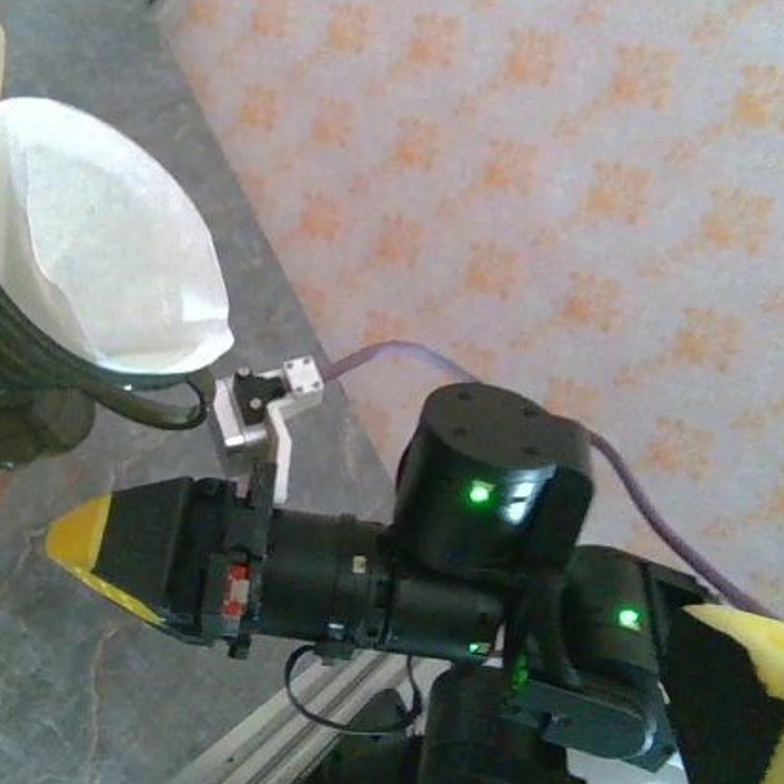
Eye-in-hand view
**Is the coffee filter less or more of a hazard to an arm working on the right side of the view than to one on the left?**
less

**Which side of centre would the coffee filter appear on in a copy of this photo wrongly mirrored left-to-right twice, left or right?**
left

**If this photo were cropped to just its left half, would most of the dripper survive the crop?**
yes

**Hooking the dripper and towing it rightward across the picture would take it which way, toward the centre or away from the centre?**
toward the centre

